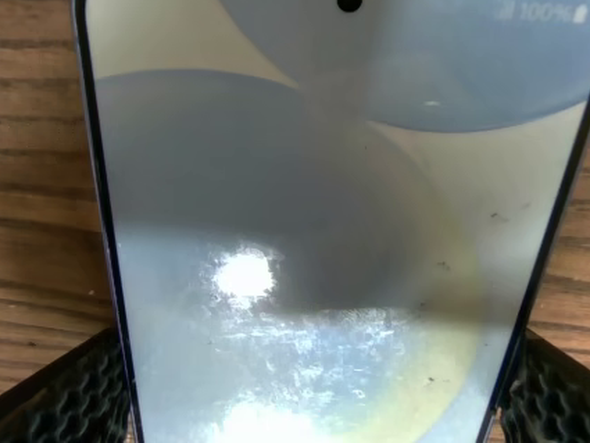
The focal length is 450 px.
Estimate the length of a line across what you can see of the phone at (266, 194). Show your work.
True size ≈ 7.4 cm
Opposite edges: (97, 193), (566, 197)
Size in pixels = √((566 − 97)² + (197 − 193)²) = 469 px
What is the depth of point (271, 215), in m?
0.072
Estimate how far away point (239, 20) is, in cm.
6.0
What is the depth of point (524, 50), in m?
0.060
